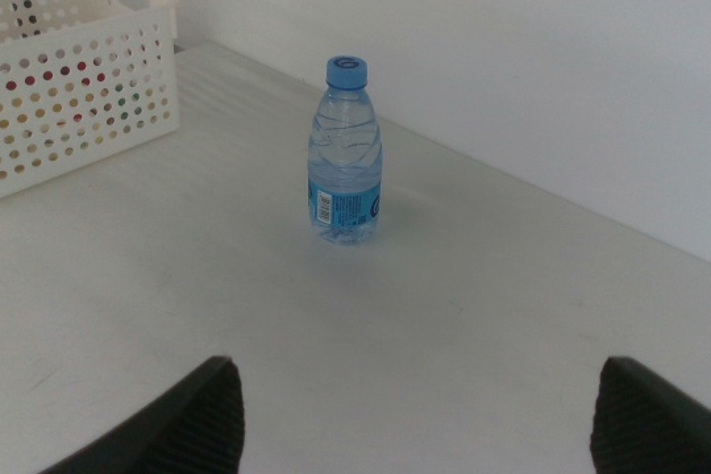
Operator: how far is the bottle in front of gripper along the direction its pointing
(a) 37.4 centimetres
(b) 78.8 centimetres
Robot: a
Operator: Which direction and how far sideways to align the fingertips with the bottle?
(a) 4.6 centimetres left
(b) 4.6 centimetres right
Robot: a
